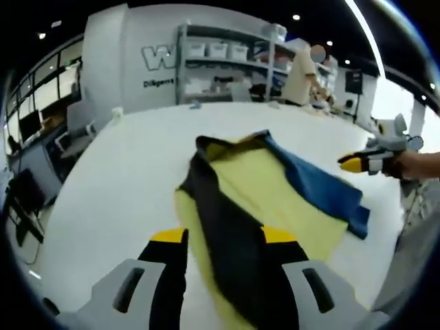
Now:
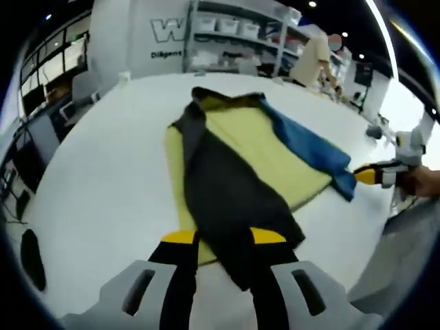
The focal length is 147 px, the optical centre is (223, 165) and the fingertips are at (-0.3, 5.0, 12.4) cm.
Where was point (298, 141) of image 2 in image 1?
[313, 188]
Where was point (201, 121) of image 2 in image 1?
[212, 180]
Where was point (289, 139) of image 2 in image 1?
[304, 188]
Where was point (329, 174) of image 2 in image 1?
[346, 220]
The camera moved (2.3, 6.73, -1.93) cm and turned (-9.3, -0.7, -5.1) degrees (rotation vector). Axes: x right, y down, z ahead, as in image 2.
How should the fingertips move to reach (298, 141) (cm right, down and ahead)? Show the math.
Same point in image 1: (313, 188)
Lens distortion: too large to triangulate
Depth by eye ≈ 27.0 cm
Right of the camera ≈ 15.2 cm
Down from the camera ≈ -4.8 cm
Offset = (right, down, depth) - fingertips = (15.2, -4.8, 27.0) - (-0.3, 5.0, 12.4) = (15.5, -9.8, 14.6) cm
Between the fingers? no
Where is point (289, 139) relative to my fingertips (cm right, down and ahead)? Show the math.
Same point in image 1: (304, 188)
Lens distortion: too large to triangulate
Depth by eye ≈ 27.0 cm
Right of the camera ≈ 13.1 cm
Down from the camera ≈ -5.2 cm
Offset = (right, down, depth) - fingertips = (13.1, -5.2, 27.0) - (-0.3, 5.0, 12.4) = (13.4, -10.2, 14.6) cm
Between the fingers? no
